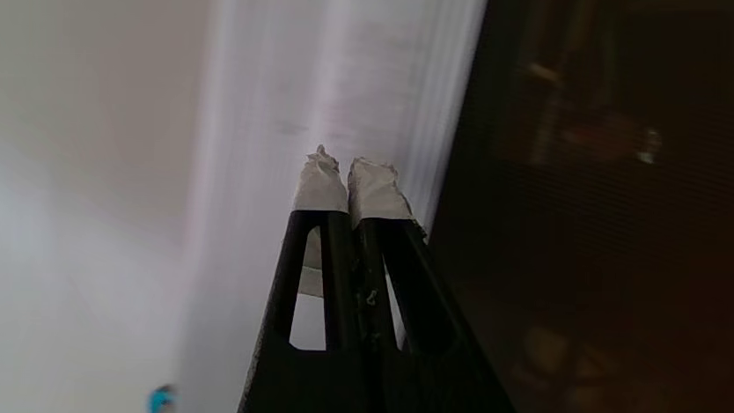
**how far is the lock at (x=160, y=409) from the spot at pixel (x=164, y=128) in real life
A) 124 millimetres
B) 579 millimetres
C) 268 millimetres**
C)

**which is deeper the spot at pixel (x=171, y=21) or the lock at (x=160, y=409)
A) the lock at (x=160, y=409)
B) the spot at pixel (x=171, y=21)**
A)

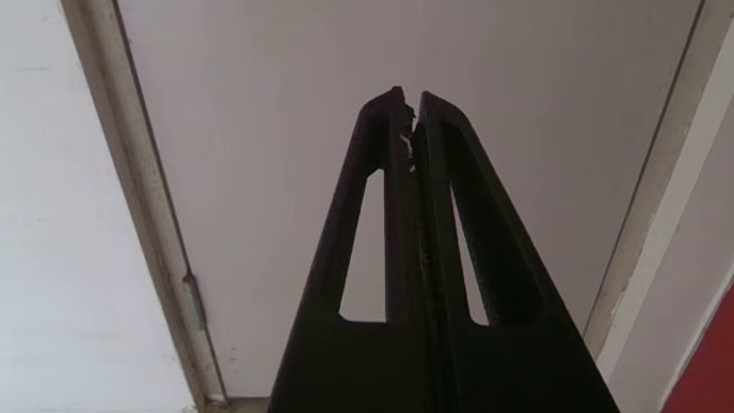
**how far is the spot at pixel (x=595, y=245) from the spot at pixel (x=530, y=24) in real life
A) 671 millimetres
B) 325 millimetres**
B)

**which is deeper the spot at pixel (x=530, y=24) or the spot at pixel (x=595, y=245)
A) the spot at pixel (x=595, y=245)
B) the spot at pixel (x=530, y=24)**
A)

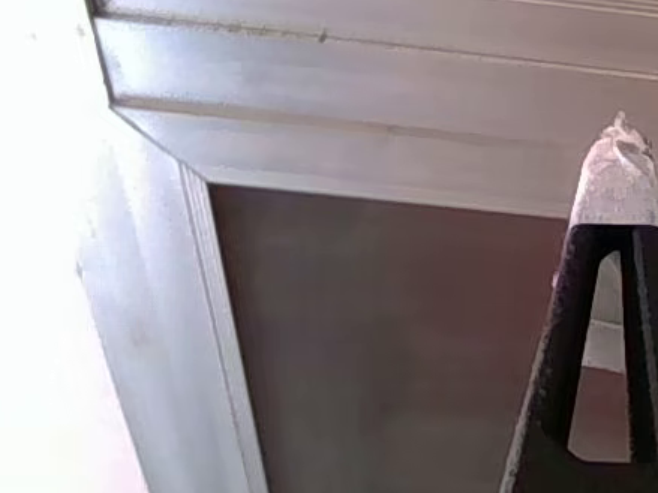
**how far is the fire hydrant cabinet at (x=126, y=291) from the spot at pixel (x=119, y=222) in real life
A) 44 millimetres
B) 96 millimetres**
A)

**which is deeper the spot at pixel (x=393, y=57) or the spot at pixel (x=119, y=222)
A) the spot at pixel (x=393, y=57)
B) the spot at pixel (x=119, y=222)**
B)

